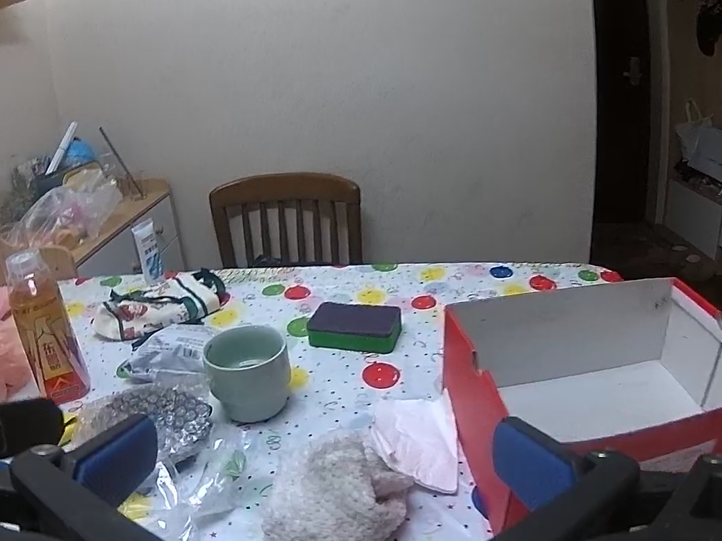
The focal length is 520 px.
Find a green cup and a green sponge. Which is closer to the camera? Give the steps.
Green cup: at (247, 372), depth ≈ 46.1 cm
Green sponge: at (354, 325), depth ≈ 60.7 cm
Compare the depths: 46.1 < 60.7
Answer: green cup
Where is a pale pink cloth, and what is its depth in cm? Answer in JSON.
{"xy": [419, 438], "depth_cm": 44.2}
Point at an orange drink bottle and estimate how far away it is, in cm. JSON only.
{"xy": [44, 334], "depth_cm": 51.1}
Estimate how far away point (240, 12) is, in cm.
122.3
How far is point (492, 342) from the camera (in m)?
0.482
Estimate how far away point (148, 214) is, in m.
1.277
